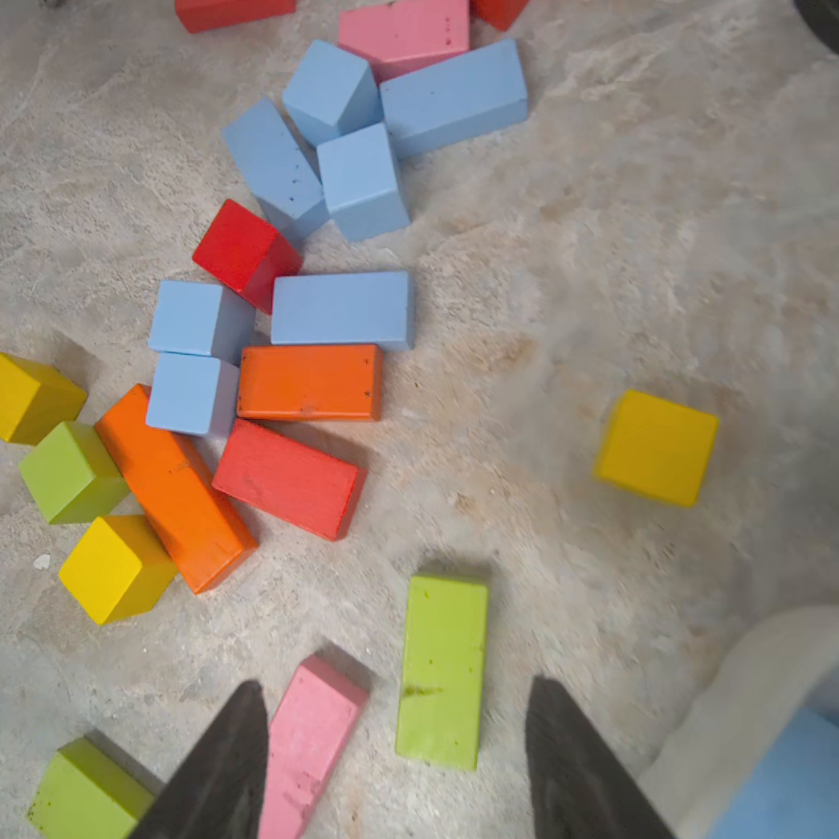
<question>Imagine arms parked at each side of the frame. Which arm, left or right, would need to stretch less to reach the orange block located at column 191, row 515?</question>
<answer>Left.</answer>
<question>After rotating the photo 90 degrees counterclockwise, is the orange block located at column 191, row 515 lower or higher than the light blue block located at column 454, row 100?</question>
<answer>Lower.</answer>
